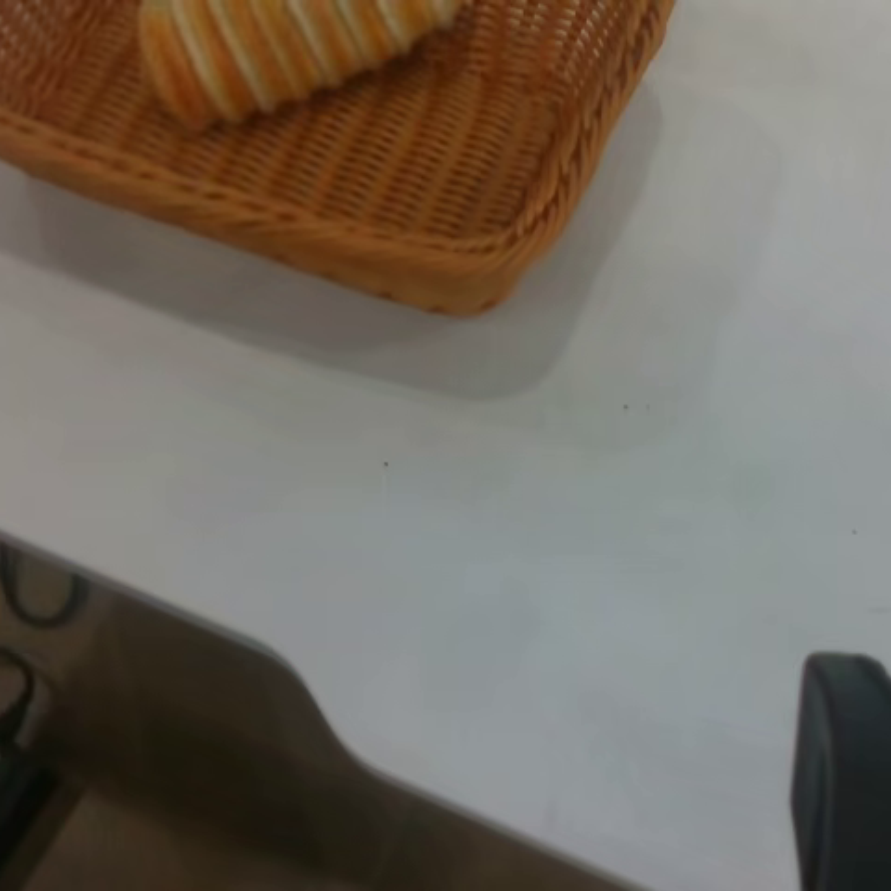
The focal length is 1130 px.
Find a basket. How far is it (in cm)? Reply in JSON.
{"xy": [414, 186], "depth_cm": 50.5}
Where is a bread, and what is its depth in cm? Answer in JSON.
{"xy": [225, 60], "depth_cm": 47.6}
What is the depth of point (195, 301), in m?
0.487
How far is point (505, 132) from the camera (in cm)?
52.1
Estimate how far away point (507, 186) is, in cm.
50.9
